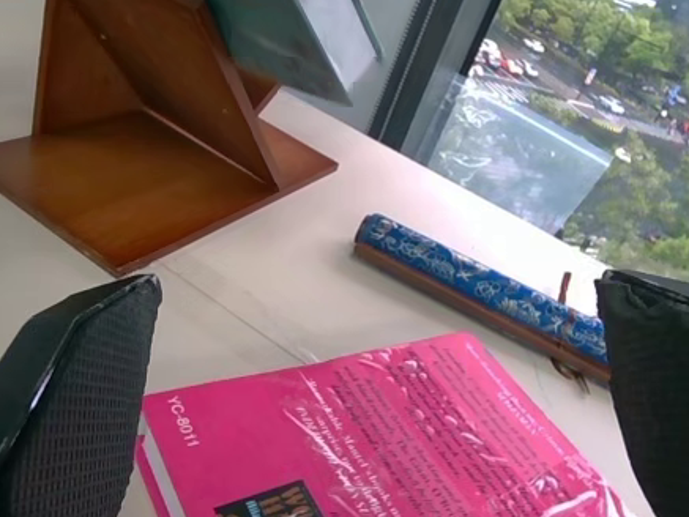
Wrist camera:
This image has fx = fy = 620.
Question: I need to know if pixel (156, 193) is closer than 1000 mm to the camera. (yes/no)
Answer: yes

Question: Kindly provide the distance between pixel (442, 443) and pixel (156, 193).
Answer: approx. 258 mm

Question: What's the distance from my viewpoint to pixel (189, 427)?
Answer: approx. 276 mm

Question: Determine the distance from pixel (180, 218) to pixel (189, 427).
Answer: approx. 182 mm

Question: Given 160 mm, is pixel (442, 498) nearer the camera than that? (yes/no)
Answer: no

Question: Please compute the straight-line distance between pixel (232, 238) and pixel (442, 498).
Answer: approx. 227 mm

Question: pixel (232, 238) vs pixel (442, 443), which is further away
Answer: pixel (232, 238)

